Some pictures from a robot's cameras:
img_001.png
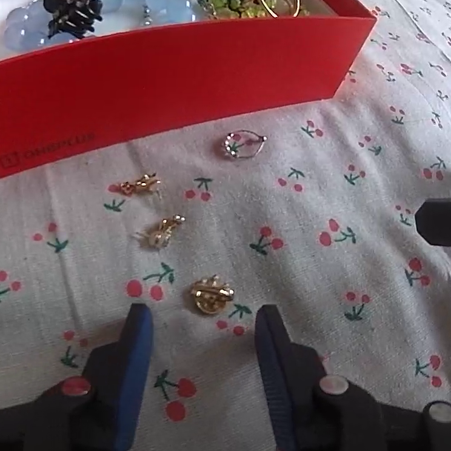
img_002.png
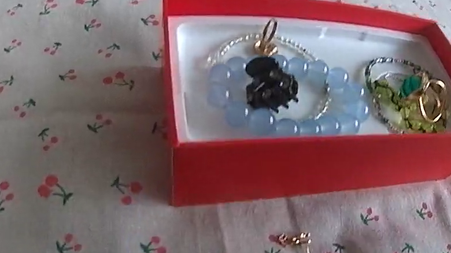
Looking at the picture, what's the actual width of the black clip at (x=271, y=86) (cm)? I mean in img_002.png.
2
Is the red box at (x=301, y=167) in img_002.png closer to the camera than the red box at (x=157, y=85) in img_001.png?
No
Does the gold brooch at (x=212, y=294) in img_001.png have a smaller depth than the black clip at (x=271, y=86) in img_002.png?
Yes
